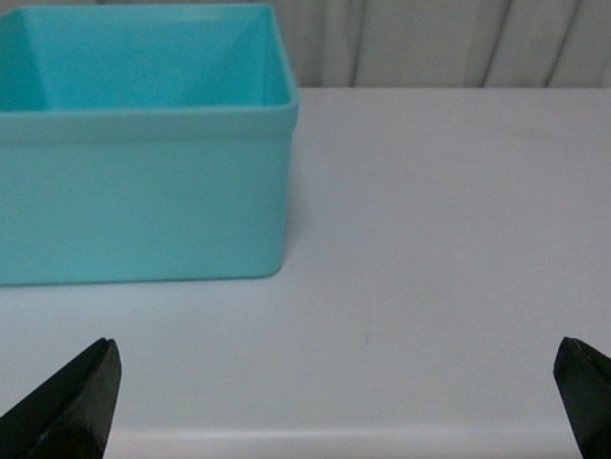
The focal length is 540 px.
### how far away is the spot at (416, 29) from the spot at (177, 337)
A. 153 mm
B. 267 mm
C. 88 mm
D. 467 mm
D.

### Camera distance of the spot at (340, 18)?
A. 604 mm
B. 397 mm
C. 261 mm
A.

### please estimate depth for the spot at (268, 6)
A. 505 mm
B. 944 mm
A.

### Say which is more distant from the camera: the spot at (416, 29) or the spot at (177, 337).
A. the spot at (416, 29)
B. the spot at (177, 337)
A.

